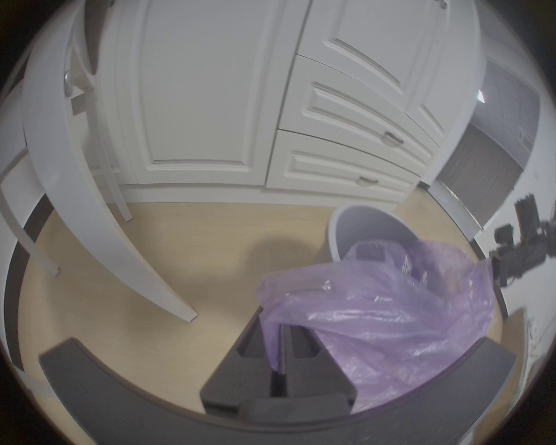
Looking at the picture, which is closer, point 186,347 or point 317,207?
point 186,347

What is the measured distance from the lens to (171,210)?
423mm

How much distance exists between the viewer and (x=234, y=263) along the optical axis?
364mm

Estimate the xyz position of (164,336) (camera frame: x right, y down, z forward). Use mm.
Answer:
(-227, 227, 207)

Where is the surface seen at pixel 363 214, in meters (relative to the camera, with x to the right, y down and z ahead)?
(0.151, -0.015, 0.244)

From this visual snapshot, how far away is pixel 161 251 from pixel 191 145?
285 millimetres

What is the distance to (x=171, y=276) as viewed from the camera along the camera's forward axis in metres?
0.297

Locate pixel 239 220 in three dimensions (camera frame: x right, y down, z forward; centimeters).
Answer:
(-12.0, -0.8, 46.4)

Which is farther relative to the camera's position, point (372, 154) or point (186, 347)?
point (372, 154)

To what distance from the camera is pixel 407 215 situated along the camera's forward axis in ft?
2.636

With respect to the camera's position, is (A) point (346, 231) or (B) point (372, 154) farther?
(B) point (372, 154)

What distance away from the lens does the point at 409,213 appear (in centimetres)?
84.6

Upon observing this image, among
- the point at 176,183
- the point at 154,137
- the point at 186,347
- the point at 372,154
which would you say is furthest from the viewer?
the point at 372,154

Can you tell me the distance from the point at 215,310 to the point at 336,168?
0.527 metres

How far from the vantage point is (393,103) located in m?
0.303

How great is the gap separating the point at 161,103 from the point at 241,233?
39.3 centimetres

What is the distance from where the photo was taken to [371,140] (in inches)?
15.77

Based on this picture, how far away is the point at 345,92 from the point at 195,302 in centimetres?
61.1

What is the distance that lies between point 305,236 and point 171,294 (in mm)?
398

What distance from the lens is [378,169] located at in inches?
19.49

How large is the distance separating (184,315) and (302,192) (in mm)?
490

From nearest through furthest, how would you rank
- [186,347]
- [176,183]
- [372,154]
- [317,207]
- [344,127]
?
[186,347], [344,127], [176,183], [372,154], [317,207]

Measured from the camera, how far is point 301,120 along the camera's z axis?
13.04 inches
